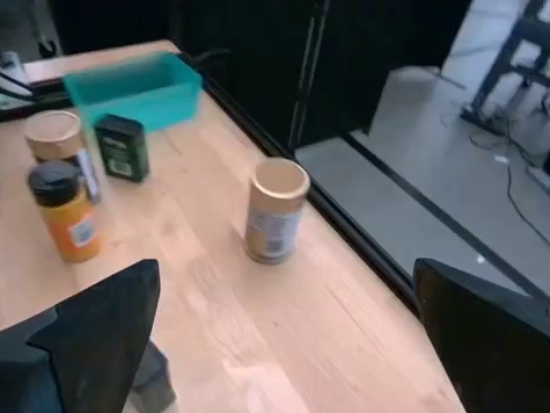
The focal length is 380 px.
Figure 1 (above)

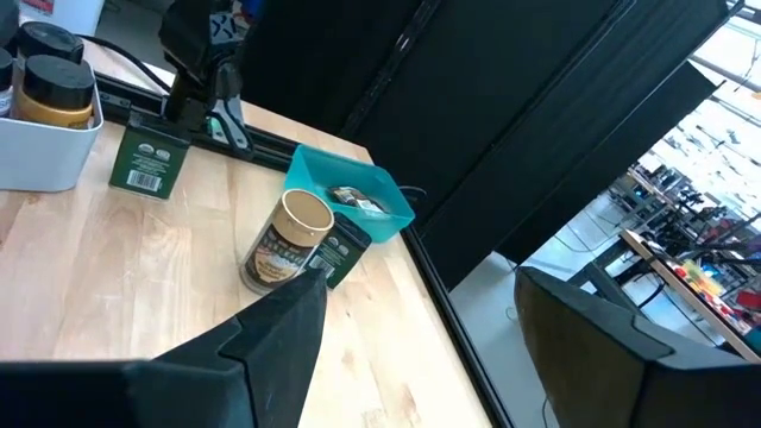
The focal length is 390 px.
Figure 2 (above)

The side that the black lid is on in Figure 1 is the left.
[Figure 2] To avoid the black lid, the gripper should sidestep right.
